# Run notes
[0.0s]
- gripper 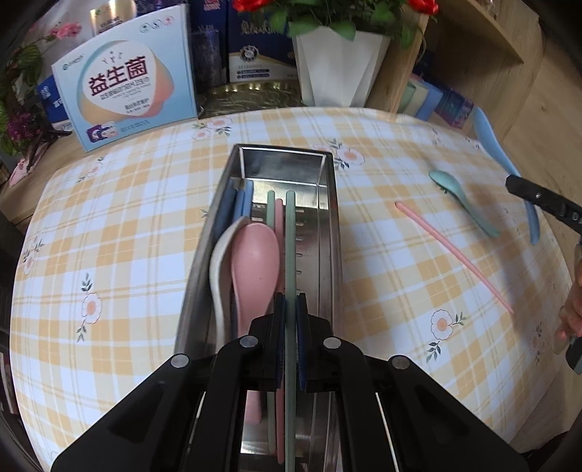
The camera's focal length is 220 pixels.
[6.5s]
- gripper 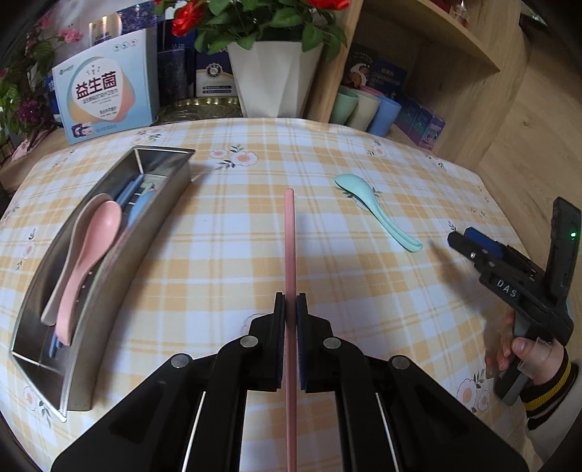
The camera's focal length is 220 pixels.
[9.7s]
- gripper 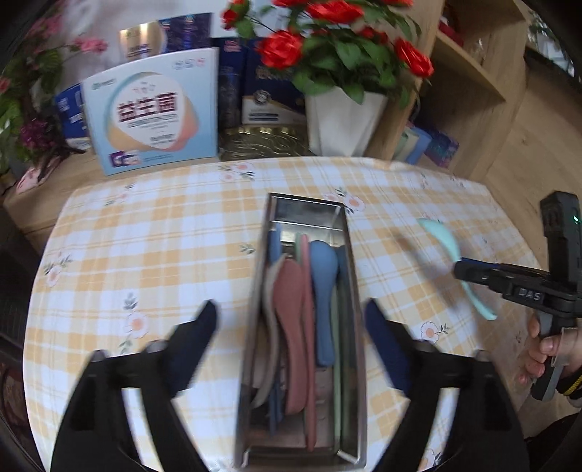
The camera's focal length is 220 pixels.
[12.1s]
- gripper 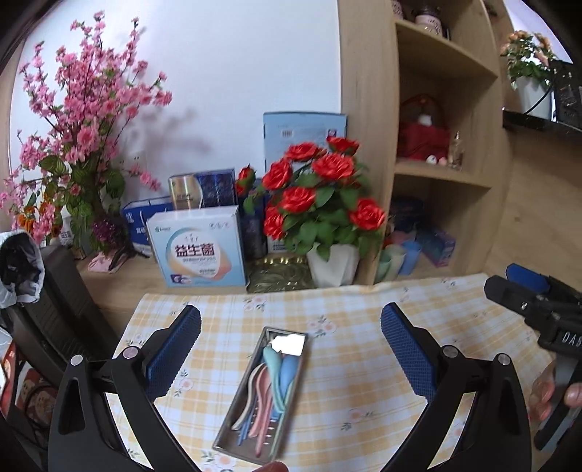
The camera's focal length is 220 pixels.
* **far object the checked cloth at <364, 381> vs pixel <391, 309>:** the checked cloth at <364, 381>
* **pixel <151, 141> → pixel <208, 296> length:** 644 mm
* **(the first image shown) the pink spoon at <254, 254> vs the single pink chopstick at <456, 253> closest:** the pink spoon
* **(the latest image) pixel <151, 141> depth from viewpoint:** 698 mm
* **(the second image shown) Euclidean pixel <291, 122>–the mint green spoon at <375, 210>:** 234 mm
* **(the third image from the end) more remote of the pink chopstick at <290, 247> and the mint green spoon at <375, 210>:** the mint green spoon
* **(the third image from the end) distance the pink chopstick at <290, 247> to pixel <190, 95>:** 603 mm
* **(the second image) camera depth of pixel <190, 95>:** 486 mm
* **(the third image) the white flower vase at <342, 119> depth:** 364 mm
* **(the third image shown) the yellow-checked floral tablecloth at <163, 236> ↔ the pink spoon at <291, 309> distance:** 185 mm
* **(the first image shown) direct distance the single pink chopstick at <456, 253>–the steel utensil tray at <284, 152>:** 222 mm
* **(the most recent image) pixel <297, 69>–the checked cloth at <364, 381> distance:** 931 mm
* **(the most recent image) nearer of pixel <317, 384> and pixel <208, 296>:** pixel <317, 384>
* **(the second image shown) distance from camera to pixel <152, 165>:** 233 mm
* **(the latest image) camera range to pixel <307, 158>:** 446 mm
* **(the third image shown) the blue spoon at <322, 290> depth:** 224 mm
